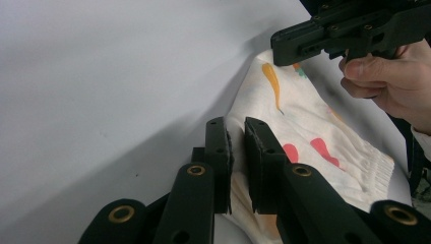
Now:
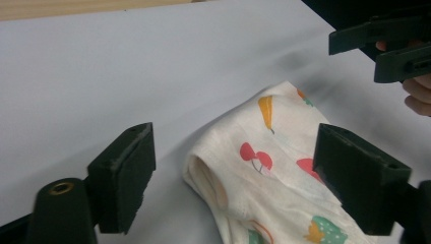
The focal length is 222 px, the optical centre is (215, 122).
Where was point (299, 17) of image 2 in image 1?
out of view
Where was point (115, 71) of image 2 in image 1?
out of view
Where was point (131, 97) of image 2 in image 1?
out of view
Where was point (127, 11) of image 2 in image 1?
out of view
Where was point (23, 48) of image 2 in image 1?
out of view
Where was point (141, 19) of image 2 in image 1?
out of view
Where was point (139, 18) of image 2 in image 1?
out of view
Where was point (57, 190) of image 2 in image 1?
on the gripper
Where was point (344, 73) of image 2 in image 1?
[272, 14]
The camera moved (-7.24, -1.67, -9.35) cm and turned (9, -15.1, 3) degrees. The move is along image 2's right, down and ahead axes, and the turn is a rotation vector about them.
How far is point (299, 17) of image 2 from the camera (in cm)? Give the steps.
Match in image 1: out of view, so can't triangulate
Estimated depth ≈ 40.7 cm
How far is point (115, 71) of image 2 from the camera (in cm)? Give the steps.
Match in image 1: out of view, so can't triangulate
Estimated depth ≈ 18.8 cm
